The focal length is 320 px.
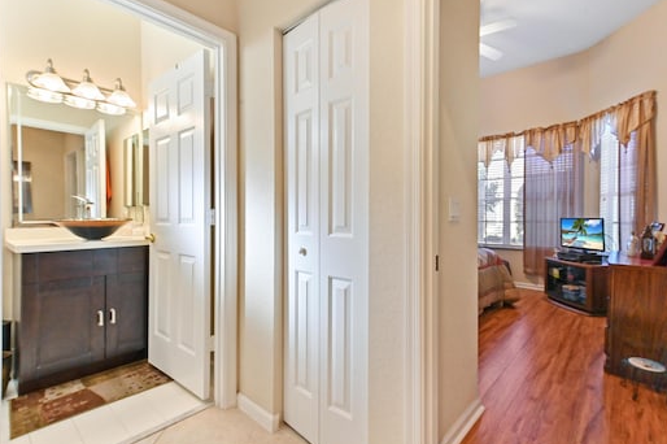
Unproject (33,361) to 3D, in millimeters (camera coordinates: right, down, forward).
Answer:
(-1876, 881, 2215)

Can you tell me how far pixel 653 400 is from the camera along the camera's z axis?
1.76m

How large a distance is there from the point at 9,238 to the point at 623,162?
5.79 metres

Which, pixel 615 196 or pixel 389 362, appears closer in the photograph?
pixel 389 362

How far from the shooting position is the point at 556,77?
423 centimetres

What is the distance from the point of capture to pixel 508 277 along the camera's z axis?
3827 millimetres

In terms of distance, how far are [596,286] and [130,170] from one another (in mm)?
4829

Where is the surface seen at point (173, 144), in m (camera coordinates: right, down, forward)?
(-1.06, -0.52, 2.27)

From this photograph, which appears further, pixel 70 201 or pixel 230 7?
pixel 70 201

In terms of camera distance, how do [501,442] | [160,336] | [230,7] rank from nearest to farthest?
[501,442]
[230,7]
[160,336]

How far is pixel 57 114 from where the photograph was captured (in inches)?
106

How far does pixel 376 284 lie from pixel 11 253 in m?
2.64

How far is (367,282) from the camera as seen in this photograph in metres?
1.29

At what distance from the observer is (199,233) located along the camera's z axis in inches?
80.5

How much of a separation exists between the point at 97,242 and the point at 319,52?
2048 mm

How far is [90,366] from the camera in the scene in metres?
2.43

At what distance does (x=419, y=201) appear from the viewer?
3.60ft

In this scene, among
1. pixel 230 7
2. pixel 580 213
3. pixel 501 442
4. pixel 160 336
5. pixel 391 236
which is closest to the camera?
pixel 391 236

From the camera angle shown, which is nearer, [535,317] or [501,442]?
[501,442]

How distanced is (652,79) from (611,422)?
11.7 ft

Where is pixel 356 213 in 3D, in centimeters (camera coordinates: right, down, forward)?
(11, -4, 136)

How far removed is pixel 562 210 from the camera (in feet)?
13.6

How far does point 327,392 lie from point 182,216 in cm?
144
